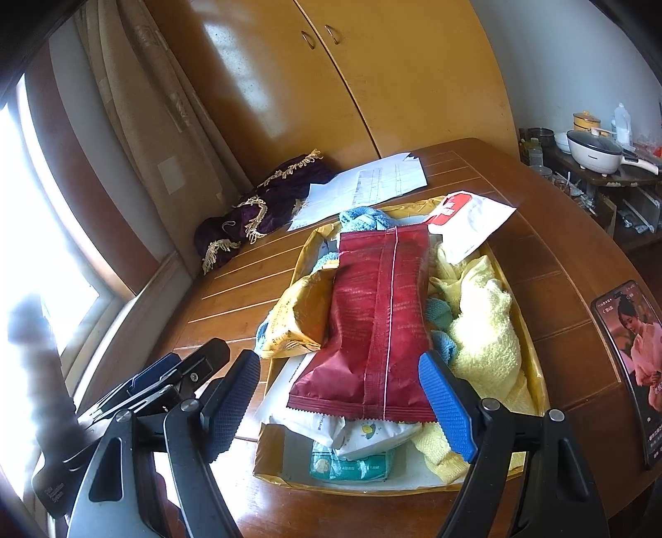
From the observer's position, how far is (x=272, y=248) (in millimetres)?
484

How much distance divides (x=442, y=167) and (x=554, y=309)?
392 mm

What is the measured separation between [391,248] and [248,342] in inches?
8.35

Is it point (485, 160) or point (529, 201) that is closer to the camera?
point (529, 201)

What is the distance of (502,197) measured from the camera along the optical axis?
0.300 meters

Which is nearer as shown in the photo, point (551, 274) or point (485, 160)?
point (551, 274)

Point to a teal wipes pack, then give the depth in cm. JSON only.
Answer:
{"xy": [352, 463], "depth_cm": 13.6}

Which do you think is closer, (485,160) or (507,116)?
(485,160)

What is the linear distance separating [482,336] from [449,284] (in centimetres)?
6.0

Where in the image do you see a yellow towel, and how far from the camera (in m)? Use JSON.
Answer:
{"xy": [484, 331], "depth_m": 0.124}

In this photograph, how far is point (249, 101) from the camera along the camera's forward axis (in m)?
0.561

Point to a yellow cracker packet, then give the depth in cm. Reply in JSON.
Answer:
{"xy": [298, 314], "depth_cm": 16.7}

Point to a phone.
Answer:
[633,364]

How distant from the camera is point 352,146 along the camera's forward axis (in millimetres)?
641

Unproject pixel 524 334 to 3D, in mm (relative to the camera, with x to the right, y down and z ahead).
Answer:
(121, 32, 129)

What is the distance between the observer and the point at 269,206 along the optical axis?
0.551 metres

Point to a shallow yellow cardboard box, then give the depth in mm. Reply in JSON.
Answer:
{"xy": [530, 353], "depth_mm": 120}

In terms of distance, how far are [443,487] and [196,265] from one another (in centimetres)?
65.6

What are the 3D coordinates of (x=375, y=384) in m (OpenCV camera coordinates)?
(0.020, 0.051, 0.121)

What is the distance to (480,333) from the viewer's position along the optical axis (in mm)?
125

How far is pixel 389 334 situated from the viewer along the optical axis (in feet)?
0.458

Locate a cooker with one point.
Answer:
[596, 149]

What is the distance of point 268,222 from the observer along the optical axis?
0.543 m
